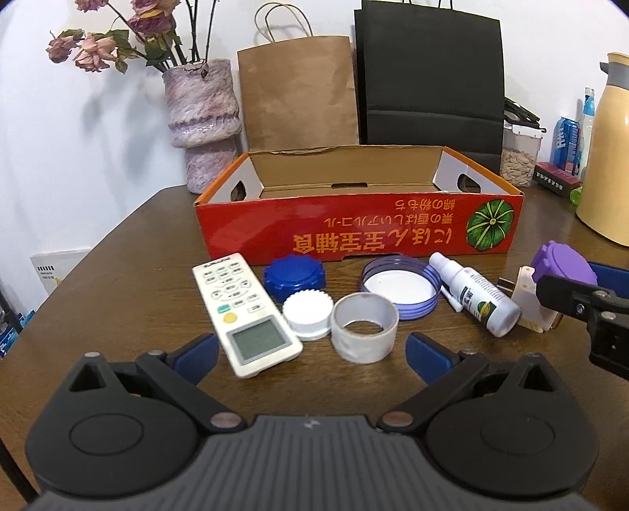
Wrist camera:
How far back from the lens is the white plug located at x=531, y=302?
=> 17.8 cm.
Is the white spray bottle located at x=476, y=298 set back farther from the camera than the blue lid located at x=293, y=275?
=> No.
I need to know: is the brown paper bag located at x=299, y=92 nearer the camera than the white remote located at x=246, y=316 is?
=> No.
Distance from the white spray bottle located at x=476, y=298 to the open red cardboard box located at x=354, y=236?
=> 12.4 cm.
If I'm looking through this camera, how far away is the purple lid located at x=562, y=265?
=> 12.6 cm.
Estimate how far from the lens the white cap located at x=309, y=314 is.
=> 20.7 cm.
